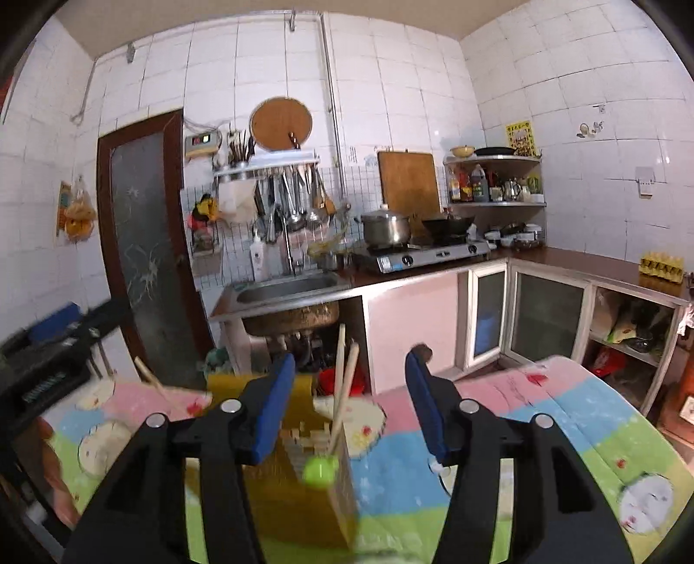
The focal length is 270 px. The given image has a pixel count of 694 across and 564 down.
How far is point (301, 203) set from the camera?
56.20 inches

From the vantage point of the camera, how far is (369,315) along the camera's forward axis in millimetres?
1153

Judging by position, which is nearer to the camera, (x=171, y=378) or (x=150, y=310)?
(x=150, y=310)

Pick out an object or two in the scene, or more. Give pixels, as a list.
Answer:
- patterned cloth [571, 401]

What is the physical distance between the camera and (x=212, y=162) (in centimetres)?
126.6

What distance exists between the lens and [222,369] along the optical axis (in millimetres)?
1247

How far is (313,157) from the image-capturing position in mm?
1408

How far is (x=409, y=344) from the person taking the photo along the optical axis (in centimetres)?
128.9

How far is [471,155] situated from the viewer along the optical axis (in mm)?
1579

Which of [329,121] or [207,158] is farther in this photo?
[329,121]

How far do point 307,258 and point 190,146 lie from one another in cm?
97.4

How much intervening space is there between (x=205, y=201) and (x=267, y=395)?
1.329 m

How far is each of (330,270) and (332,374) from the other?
551 mm

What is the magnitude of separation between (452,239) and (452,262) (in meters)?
0.181

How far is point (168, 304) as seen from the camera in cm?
136.4

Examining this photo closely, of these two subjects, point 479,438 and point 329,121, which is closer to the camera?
point 479,438

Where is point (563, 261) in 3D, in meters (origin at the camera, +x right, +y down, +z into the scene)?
(1.184, -0.129, 1.112)

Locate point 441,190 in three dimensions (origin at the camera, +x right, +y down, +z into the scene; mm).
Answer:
(675, -678, 1761)
